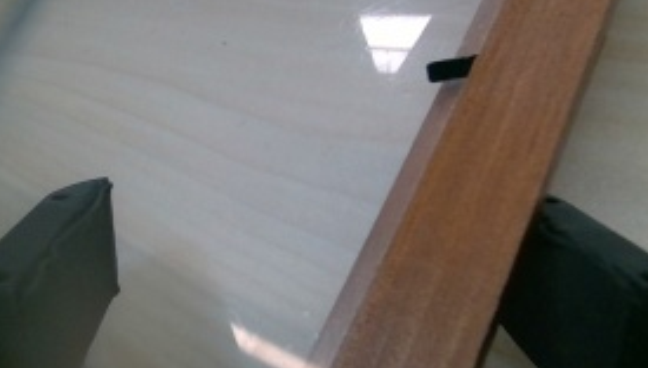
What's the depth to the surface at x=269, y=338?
around 125 millimeters
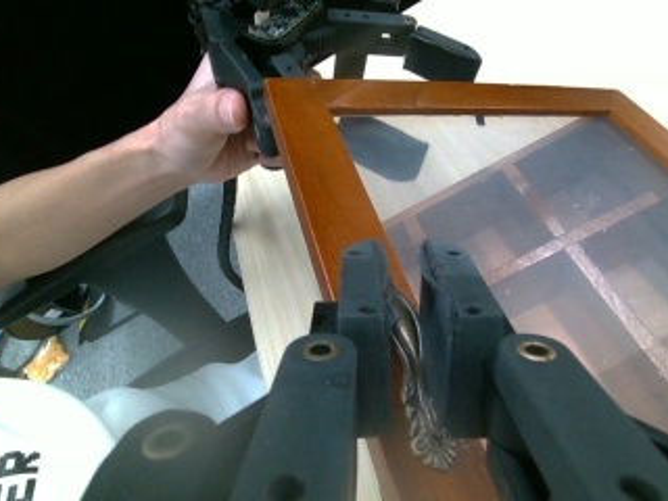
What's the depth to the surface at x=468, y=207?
around 178 millimeters
